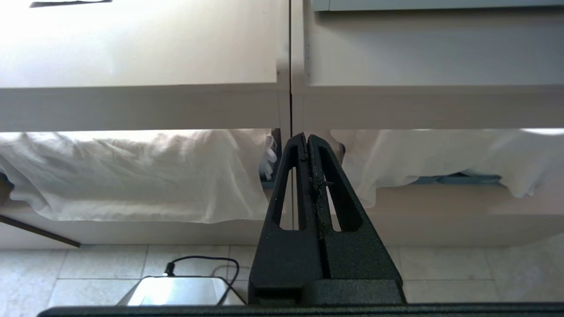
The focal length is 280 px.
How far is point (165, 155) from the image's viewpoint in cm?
68.9

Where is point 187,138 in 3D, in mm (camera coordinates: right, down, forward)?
(-221, -48, 666)

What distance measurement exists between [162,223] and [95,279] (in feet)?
1.67

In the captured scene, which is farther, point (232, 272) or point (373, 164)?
point (232, 272)

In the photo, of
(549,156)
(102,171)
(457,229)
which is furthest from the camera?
(457,229)

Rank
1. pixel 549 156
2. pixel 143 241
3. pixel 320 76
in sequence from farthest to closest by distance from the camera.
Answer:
1. pixel 143 241
2. pixel 549 156
3. pixel 320 76

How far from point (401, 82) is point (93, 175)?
0.79m

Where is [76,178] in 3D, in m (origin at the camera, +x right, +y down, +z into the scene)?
(-0.559, 0.051, 0.769)

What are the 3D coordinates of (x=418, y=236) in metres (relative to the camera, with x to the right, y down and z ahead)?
(0.459, 0.259, 0.956)

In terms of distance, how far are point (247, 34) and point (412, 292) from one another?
1063 millimetres

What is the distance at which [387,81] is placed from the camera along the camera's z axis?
12.92 inches

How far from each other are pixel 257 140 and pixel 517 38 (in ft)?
1.60

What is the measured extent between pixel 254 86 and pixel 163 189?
0.55 m

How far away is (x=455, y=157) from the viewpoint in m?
0.67

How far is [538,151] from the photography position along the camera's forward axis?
61.3 centimetres

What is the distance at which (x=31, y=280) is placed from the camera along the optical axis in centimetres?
109.6

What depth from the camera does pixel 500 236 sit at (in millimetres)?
940

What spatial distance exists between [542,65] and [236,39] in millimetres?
370

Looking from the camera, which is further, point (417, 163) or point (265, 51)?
point (417, 163)

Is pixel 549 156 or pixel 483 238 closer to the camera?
pixel 549 156

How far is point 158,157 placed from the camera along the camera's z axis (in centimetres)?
69.3

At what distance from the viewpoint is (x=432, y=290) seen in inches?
40.84

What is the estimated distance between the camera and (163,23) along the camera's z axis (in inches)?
15.38
